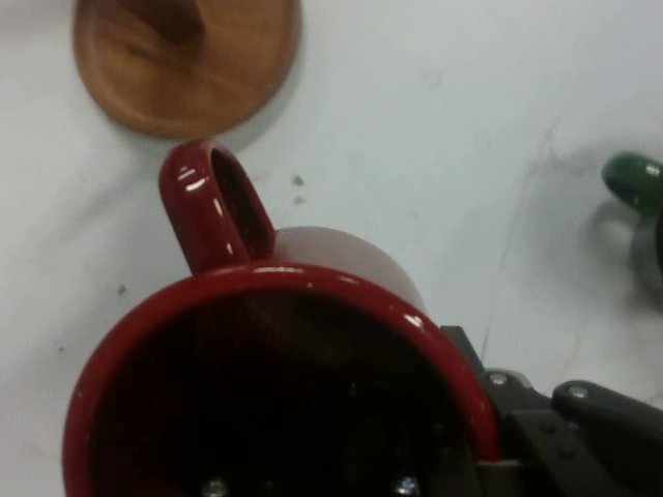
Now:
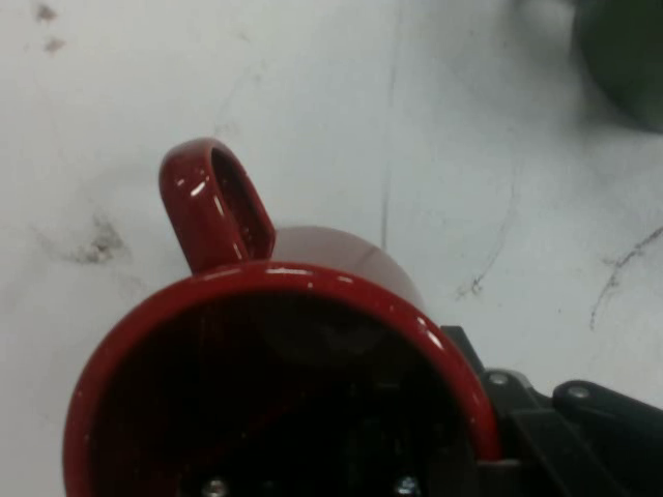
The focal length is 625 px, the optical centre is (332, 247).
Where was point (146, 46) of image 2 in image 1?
[357, 210]
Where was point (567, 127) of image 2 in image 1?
[618, 308]
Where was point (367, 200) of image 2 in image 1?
[476, 327]
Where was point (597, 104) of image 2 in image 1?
[641, 296]
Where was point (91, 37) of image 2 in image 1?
[326, 200]
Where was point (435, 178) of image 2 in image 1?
[524, 323]
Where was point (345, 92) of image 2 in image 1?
[473, 258]
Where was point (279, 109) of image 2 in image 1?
[429, 260]
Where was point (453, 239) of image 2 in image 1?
[530, 365]
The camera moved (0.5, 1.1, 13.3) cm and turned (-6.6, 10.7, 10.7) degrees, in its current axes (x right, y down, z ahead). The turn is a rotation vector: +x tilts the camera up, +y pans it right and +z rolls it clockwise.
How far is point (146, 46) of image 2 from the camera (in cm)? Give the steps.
Match in image 1: (357, 210)
Lens distortion: small
With the camera's turn undone = (357, 210) rotated by (6.6, -10.7, -10.7) degrees = (225, 143)
Shift in y = 143 - 46 = 97 px
Pixels from centre = 143 - 247 = -104 px
Depth = (focal length * move down - pixels from centre * move ahead) / shift = (625 * 1.1 - (-104) * 13.3) / 97 = (687.5 - (-1383.2)) / 97 = 2070.7 / 97 = 21.3 cm
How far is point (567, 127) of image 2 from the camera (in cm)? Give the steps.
Match in image 1: (618, 308)
Lens distortion: small
With the camera's turn undone = (618, 308) rotated by (6.6, -10.7, -10.7) degrees = (486, 194)
Shift in x = 486 - 567 = -81 px
Pixels from centre = 486 - 332 = 154 px
Depth = (focal length * move right - pixels from centre * move ahead) / shift = (625 * 0.5 - 154 * 13.3) / (-81) = (312.5 - 2048.2) / (-81) = -1735.7 / (-81) = 21.4 cm
